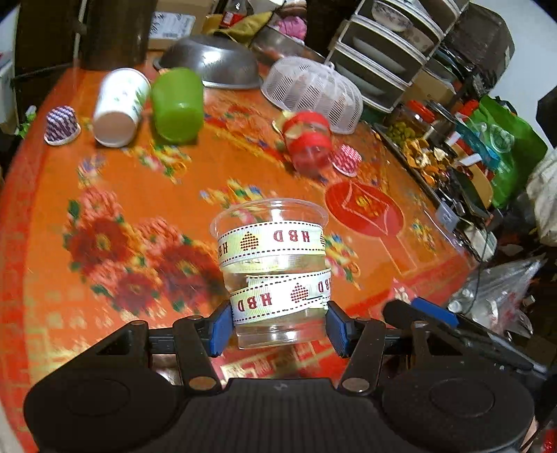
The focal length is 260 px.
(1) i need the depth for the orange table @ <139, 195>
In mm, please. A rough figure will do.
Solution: About 219 mm.
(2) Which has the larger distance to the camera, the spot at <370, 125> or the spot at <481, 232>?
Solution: The spot at <370, 125>.
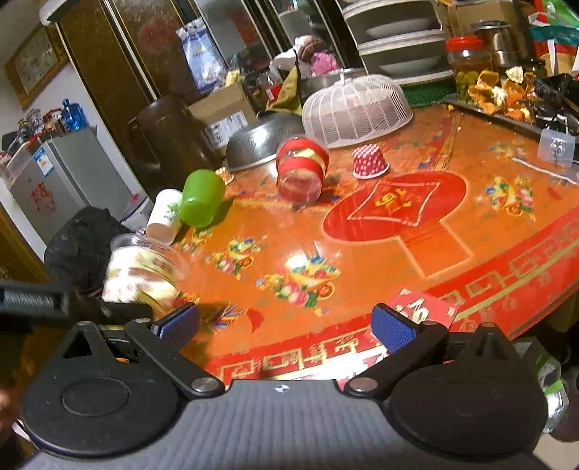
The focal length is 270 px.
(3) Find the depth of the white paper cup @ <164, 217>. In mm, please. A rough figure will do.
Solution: About 399 mm.
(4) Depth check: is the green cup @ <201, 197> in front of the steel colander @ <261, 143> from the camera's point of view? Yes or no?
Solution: Yes.
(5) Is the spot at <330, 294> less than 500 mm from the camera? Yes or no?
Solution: Yes.
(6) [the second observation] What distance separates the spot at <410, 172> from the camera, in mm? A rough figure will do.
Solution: About 299 mm.
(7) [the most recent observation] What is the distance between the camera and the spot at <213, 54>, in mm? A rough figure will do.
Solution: About 946 mm.
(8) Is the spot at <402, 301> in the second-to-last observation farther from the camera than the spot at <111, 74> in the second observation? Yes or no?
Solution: No.
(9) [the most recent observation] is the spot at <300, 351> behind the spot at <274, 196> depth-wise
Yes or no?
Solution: No.
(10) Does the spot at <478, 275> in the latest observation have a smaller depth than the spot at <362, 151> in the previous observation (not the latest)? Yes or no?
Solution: Yes.
